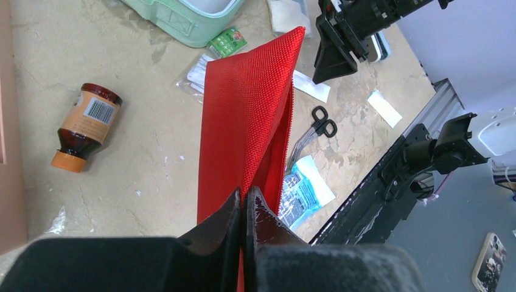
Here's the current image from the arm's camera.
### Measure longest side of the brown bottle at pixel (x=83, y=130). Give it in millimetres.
Around 98 mm.

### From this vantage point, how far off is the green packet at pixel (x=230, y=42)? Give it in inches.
Around 16.0 in.

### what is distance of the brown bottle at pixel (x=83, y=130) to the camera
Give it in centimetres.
Around 27.8 cm.

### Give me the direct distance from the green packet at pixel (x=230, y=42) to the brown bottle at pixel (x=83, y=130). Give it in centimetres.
Around 24.1 cm.

